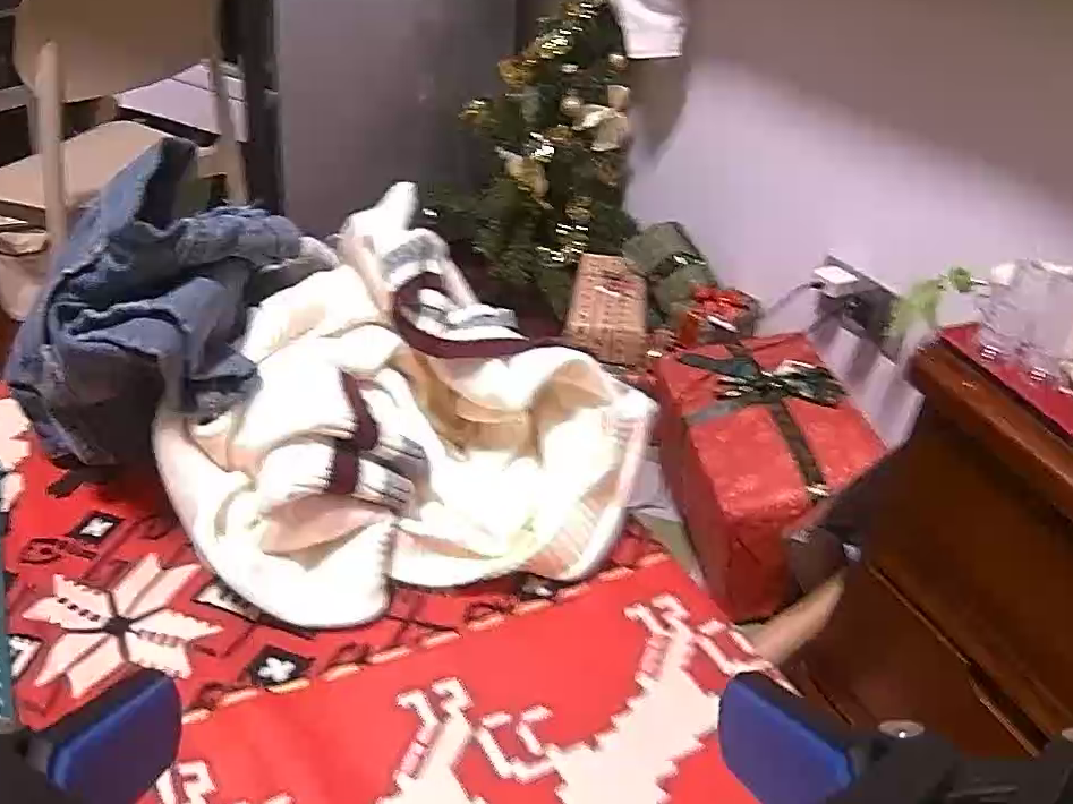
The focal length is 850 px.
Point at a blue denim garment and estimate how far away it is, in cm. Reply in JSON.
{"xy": [138, 313], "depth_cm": 35.3}
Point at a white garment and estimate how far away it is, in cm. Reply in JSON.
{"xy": [503, 467], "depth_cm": 42.8}
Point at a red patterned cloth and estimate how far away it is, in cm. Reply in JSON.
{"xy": [440, 753], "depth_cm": 32.7}
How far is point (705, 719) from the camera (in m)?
0.339
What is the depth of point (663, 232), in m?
1.329
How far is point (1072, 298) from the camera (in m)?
0.528
